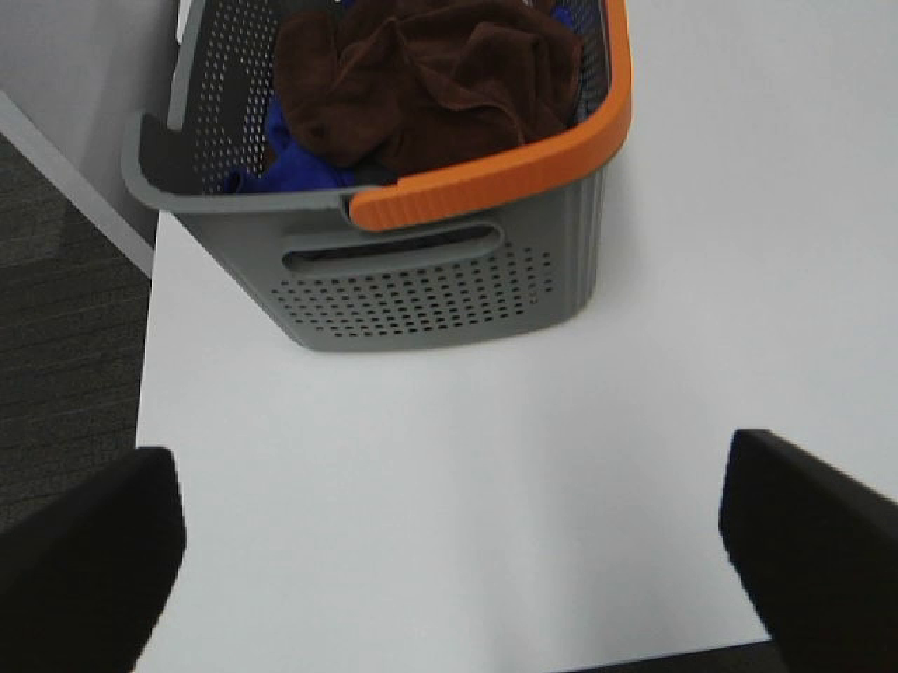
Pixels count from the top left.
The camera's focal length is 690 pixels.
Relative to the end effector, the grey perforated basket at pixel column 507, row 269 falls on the right.
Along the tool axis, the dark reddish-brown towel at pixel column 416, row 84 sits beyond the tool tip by 41.1 centimetres.
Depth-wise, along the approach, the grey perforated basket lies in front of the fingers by 28.1 centimetres.
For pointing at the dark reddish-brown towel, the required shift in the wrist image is up.
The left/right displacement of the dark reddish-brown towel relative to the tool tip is 1.5 centimetres left.
